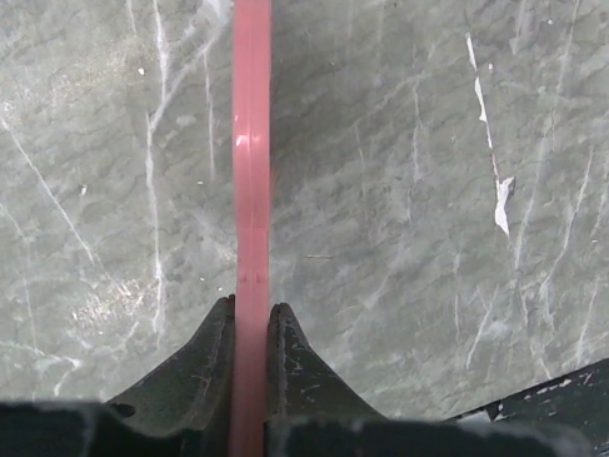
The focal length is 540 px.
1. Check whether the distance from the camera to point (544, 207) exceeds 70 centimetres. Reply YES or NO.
NO.
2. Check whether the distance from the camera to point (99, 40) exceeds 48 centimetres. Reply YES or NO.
NO.
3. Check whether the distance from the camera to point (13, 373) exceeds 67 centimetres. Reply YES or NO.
NO.
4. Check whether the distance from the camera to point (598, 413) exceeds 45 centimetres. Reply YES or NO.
NO.
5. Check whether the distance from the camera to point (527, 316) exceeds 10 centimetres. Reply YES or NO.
YES.
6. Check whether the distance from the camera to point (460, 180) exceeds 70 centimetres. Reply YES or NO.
NO.
